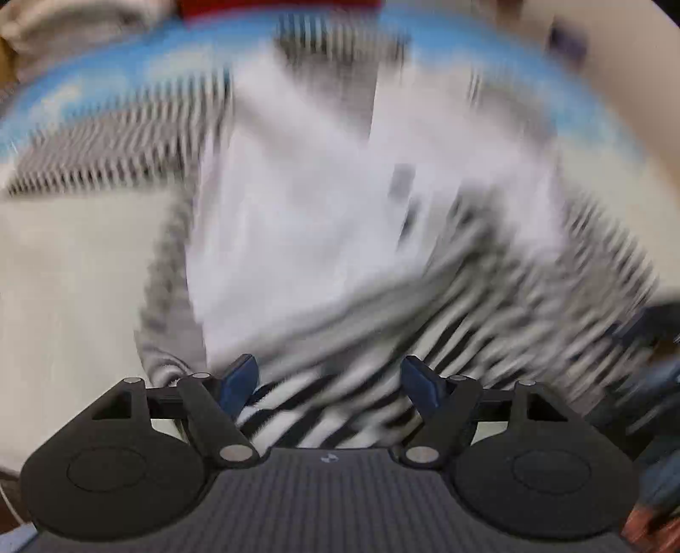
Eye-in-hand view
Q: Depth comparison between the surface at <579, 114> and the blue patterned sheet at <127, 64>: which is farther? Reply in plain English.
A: Of the surface at <579, 114> and the blue patterned sheet at <127, 64>, the one sitting further away is the surface at <579, 114>.
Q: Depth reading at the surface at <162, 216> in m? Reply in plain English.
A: The surface at <162, 216> lies at roughly 0.272 m from the camera.
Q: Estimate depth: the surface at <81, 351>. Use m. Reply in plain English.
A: Measured from the camera, the surface at <81, 351> is 0.202 m away.
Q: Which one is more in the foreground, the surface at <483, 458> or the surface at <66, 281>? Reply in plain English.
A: Weighing the surface at <483, 458> against the surface at <66, 281> for camera distance, the nearer is the surface at <483, 458>.
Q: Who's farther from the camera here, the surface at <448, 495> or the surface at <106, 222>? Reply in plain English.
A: In this photo, of the surface at <448, 495> and the surface at <106, 222>, the more distant one is the surface at <106, 222>.
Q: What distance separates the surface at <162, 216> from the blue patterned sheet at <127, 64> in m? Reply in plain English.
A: As the crow flies, the surface at <162, 216> to the blue patterned sheet at <127, 64> is 0.565 m.
